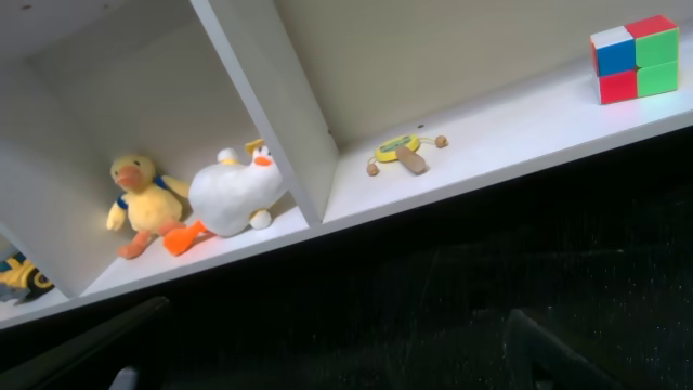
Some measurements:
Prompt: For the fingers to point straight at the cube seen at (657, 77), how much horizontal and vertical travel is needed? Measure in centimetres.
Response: 24.5 cm to the right and 2.6 cm up

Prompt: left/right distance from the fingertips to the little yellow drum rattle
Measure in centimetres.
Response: 5.1 cm to the right

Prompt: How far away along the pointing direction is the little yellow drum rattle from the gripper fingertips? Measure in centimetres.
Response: 28.6 cm

